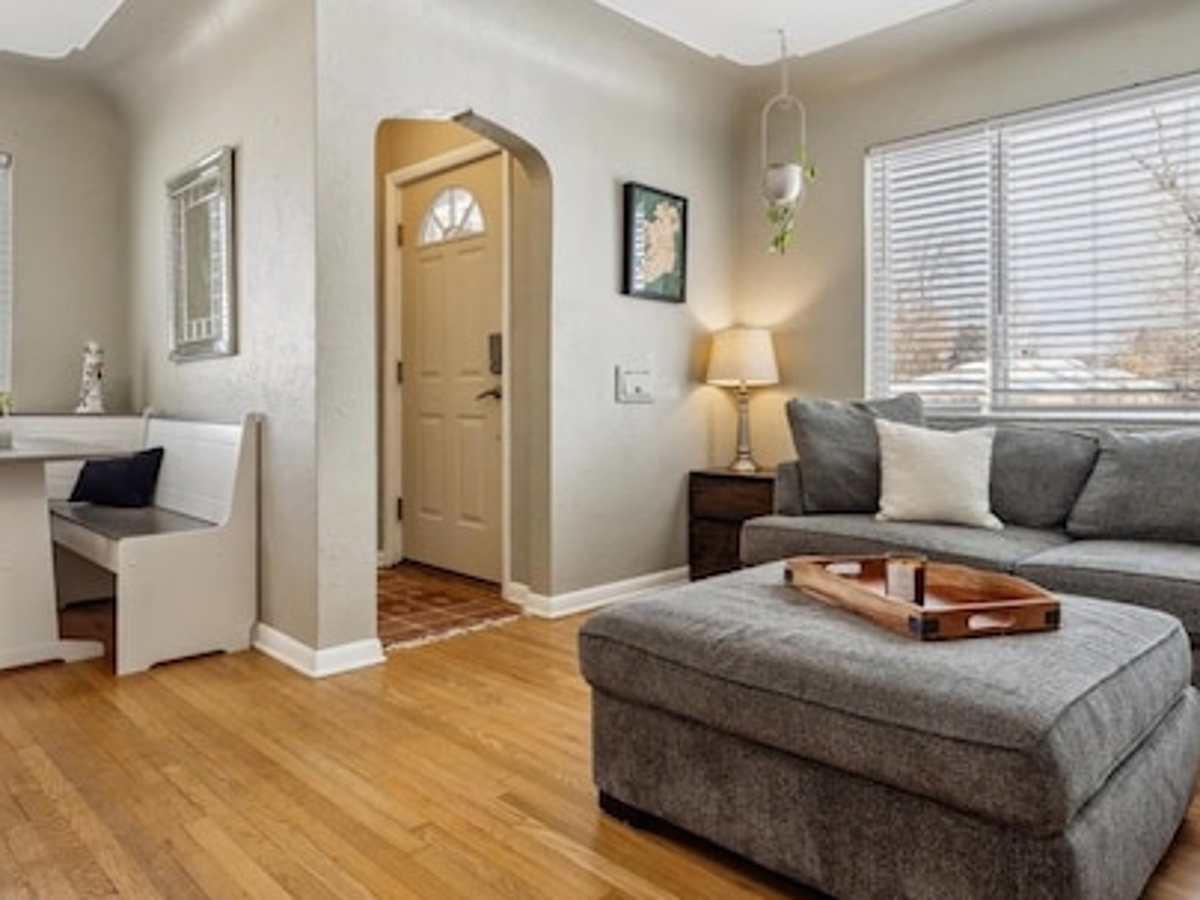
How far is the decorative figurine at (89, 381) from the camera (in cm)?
417.2
